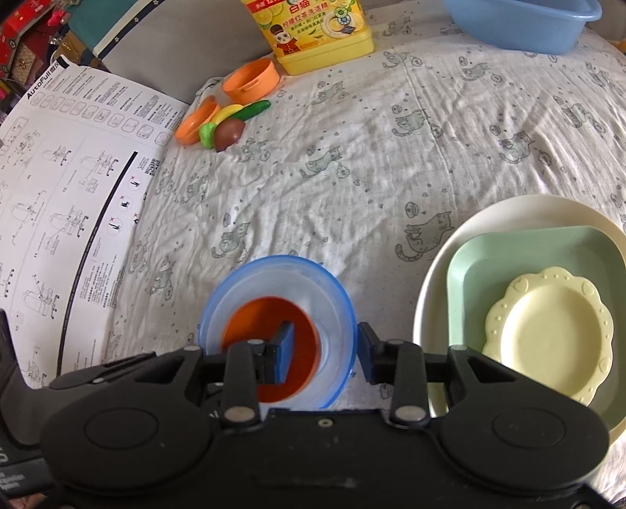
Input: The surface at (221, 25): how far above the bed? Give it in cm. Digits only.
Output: 10.8
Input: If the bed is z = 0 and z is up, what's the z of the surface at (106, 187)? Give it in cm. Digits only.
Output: 4.9
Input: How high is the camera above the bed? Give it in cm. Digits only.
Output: 19.6
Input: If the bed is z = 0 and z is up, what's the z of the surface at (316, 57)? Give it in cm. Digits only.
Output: 2.1
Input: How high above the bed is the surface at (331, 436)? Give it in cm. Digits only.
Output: 13.9
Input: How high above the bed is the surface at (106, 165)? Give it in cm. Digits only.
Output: 6.7
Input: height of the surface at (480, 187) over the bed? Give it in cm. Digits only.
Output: 0.0
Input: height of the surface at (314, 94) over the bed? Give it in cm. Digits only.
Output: 0.0
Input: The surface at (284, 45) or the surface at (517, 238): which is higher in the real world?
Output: surface at (284, 45)
